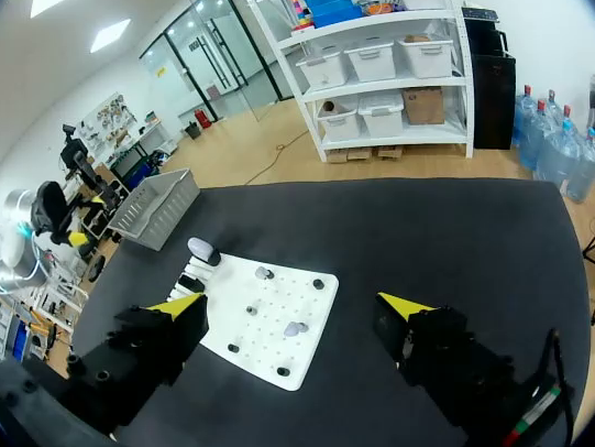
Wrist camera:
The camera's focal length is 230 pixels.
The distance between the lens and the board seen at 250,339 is 27.8 cm.
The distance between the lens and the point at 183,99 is 378.1 cm.
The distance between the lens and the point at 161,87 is 357.1 cm.
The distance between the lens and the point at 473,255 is 23.4 cm.
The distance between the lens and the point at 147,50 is 288.9 cm.
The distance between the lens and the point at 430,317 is 7.4 cm.
